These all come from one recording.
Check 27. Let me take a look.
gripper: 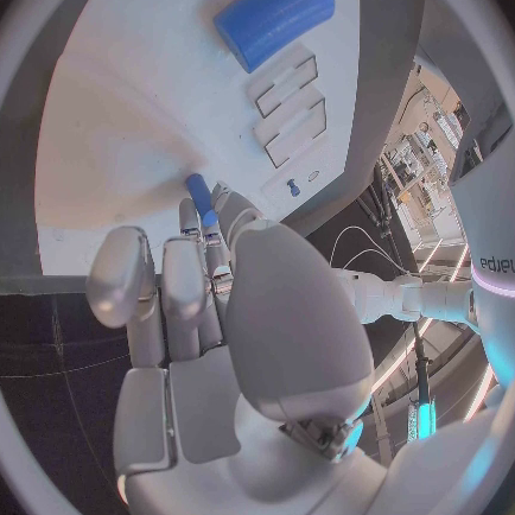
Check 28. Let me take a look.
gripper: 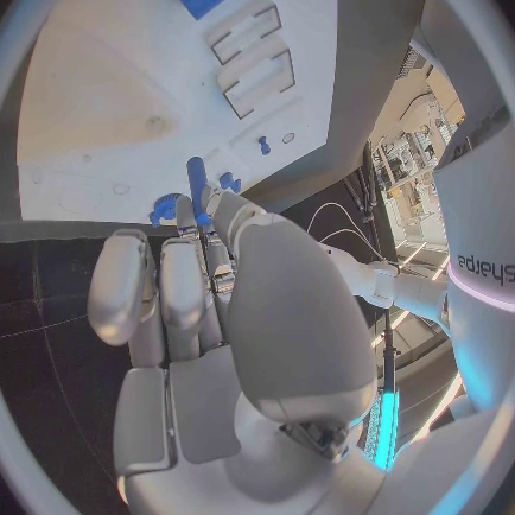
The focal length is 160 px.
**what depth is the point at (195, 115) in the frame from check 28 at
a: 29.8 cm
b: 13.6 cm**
b

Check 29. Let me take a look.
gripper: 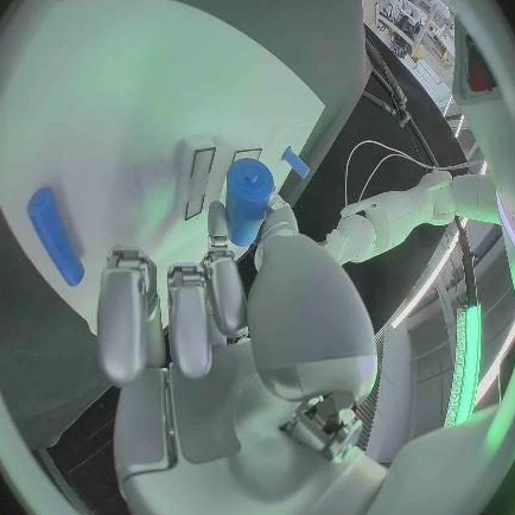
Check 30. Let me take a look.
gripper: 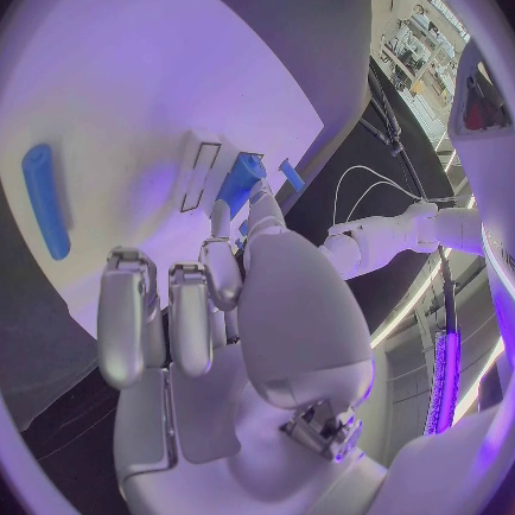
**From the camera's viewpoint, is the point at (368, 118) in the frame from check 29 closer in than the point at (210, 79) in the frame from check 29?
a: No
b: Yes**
a

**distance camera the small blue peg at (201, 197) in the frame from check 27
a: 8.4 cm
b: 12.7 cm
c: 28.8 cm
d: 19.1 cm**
b

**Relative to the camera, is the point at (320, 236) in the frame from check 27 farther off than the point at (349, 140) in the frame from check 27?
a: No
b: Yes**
b

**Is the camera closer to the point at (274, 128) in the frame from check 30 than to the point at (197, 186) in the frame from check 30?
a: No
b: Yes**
a

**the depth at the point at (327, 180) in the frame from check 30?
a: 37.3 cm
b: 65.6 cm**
b

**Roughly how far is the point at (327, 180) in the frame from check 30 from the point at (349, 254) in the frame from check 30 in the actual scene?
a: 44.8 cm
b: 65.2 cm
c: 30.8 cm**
a

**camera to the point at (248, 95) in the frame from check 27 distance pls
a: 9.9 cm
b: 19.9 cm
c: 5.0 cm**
a

